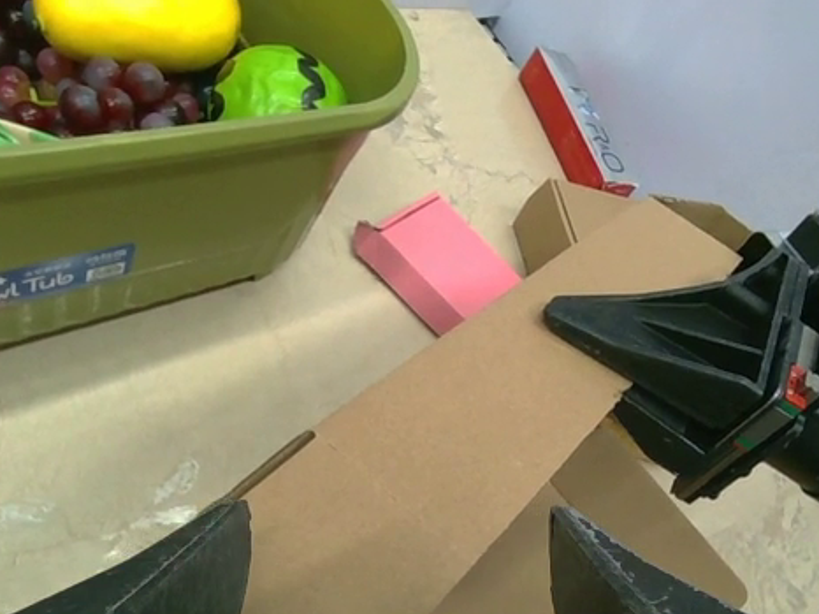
After spinning the image a full circle, would the yellow mango-shaped fruit near x=174, y=23 lie right or left of centre? left
Assuming the lens faces north, is the yellow mango-shaped fruit near x=174, y=23 west or east of the cardboard rectangle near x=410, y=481? west
In a depth visualization where nearer surfaces are drawn brighter, which would appear darker, the cardboard rectangle or the yellow mango-shaped fruit near x=174, y=23? the yellow mango-shaped fruit
